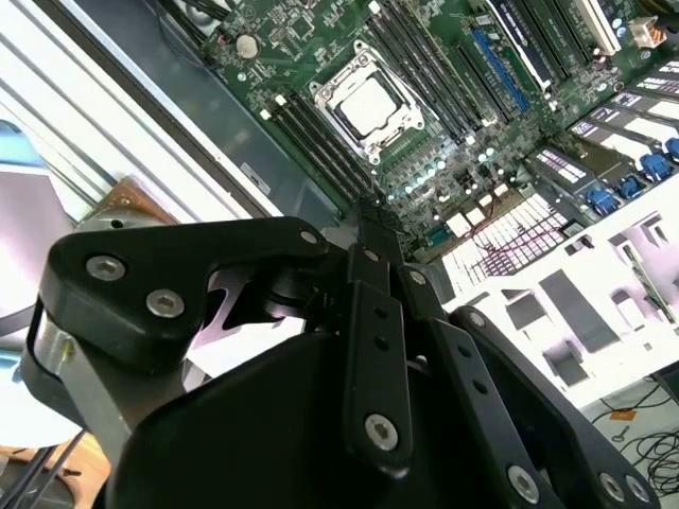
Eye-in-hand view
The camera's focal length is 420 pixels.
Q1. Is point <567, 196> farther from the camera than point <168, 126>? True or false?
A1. True.

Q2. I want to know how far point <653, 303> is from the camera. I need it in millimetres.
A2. 512 mm.

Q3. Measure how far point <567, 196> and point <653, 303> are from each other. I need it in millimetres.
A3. 281 mm.

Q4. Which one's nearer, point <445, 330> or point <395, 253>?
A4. Point <445, 330>.

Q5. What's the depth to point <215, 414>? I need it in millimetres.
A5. 62 mm.

